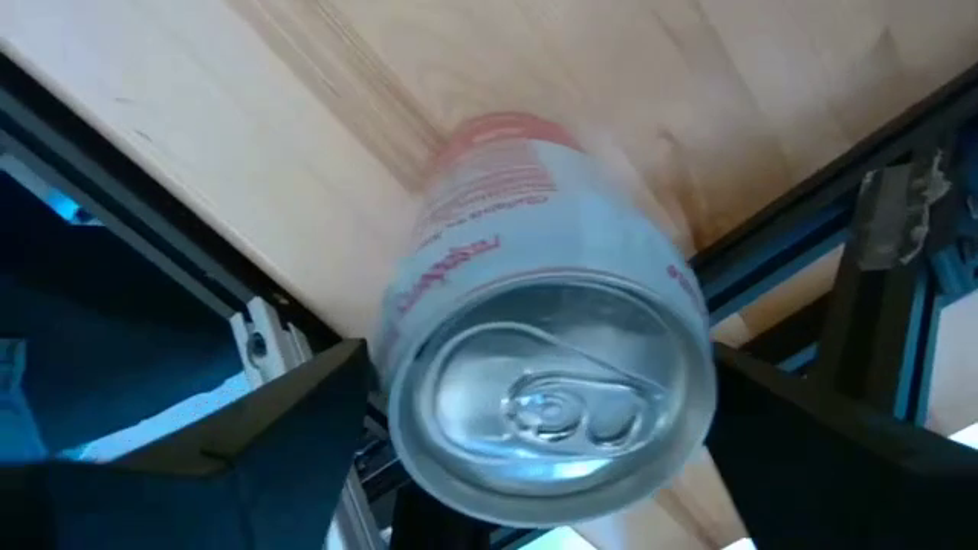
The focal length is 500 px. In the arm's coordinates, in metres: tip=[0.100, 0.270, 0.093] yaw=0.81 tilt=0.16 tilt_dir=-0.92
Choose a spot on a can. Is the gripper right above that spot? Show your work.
Can: pixel (541, 356)
Spot straight below the gripper: (536, 357)
Offset right in the picture: about 0.000 m
Offset up in the picture: about 0.015 m
Picture right, in the arm's axes = (cos(yaw), sin(yaw)) = (cos(0.81), sin(0.81)) = (0.689, 0.724)
Picture up, in the arm's axes = (-sin(yaw), cos(yaw)) = (-0.724, 0.689)
Move = offset right * picture right + offset up * picture up = 0.000 * (0.689, 0.724) + 0.015 * (-0.724, 0.689) = (-0.011, 0.010) m
Target = tip + move = (0.100, 0.270) + (-0.011, 0.010) = (0.089, 0.280) m
Length of the move = sqrt((-0.011)^2 + 0.010^2) = 0.015 m
Lined up (within 0.02 m)? 0.015 < 0.02, so yes
